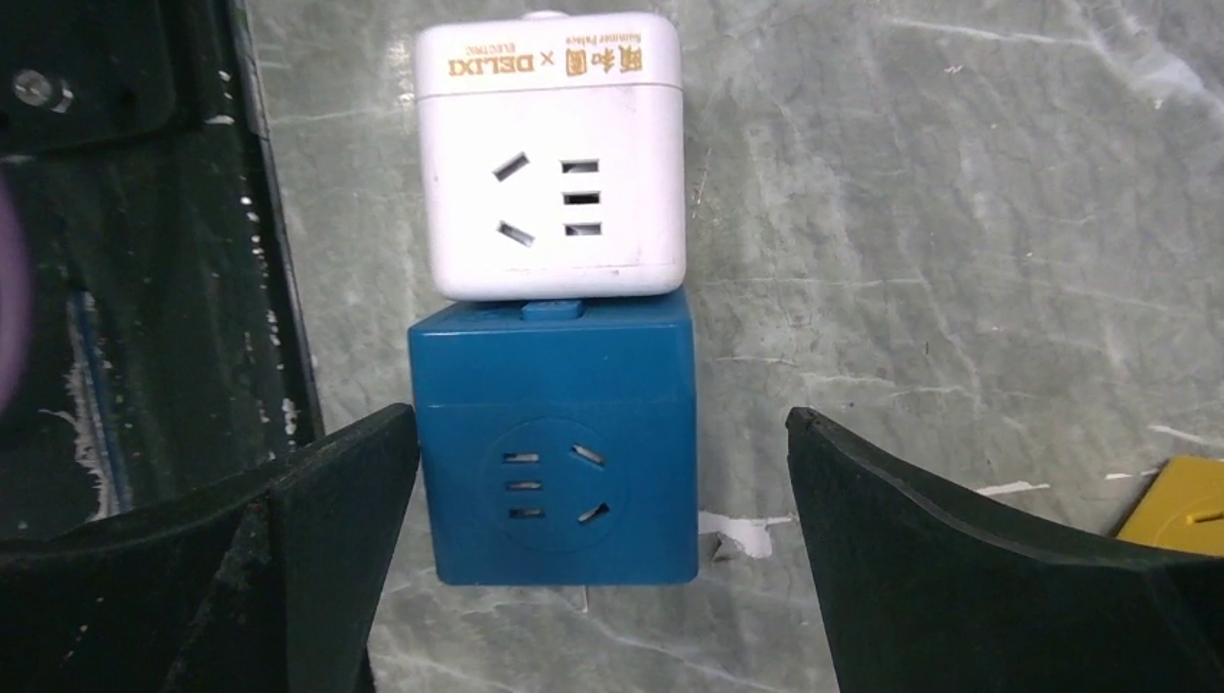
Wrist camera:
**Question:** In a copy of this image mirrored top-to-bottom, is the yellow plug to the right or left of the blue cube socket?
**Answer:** right

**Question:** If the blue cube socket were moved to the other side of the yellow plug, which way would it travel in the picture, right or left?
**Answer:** right

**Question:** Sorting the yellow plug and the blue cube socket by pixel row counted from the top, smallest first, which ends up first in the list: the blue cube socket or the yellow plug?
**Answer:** the blue cube socket

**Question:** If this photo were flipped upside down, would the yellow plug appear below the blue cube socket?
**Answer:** no

